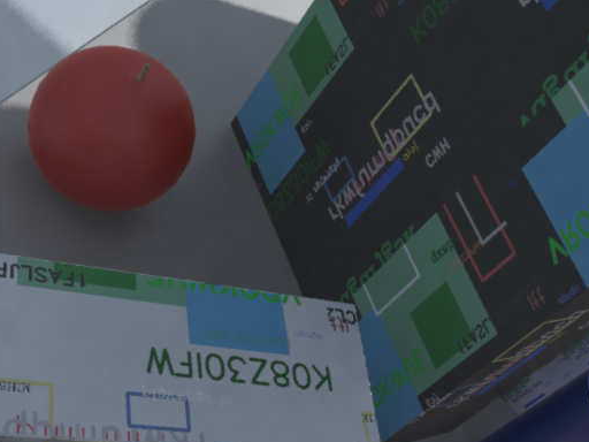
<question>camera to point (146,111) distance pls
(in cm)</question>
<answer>45.9</answer>
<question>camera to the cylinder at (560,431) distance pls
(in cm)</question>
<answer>47.9</answer>
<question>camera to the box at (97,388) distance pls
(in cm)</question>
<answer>36.4</answer>
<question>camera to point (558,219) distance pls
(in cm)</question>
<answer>39.6</answer>
